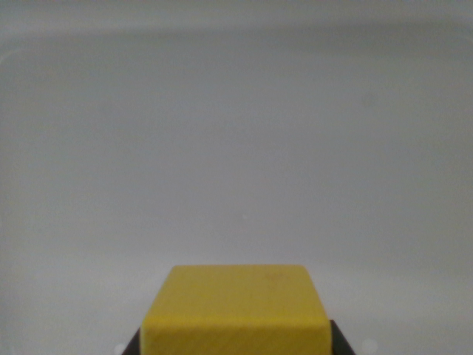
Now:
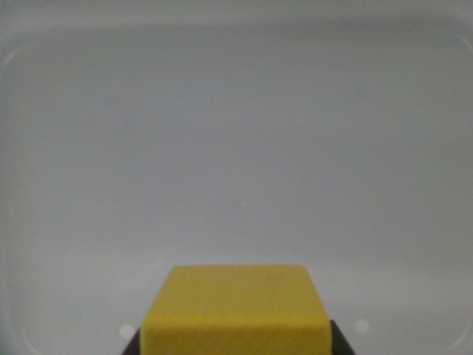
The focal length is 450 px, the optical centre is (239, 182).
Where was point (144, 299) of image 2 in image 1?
[138, 318]
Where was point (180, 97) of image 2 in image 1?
[177, 104]
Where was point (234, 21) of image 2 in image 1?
[234, 24]
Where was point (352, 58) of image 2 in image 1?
[360, 63]
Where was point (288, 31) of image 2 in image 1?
[292, 35]
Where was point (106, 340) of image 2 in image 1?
out of view
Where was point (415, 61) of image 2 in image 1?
[427, 67]
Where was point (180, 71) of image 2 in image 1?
[177, 77]
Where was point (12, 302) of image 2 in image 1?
[0, 320]
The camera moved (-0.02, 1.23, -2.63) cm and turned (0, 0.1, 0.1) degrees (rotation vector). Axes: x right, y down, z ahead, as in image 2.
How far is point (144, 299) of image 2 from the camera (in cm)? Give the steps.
In image 1: (138, 318)
Lens distortion: small
Without the rotation = (138, 318) rotated by (0, -0.1, -0.1) degrees = (137, 318)
Disparity in y = 318 - 299 = 19 px
Pixels from centre = 318 - 182 = 136 px
Depth = (focal length * move down - pixels from centre * move ahead) / disparity = (450 * 1.23 - 136 * (-2.63)) / 19 = (553.5 - (-357.68)) / 19 = 911.18 / 19 = 48.0 cm
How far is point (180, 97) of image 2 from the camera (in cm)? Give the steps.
In image 1: (177, 104)
Lens distortion: small
Without the rotation = (177, 104) rotated by (0, -0.1, -0.1) degrees = (176, 104)
Disparity in y = 104 - 97 = 7 px, too small to triangulate
Depth: about 44.7 cm
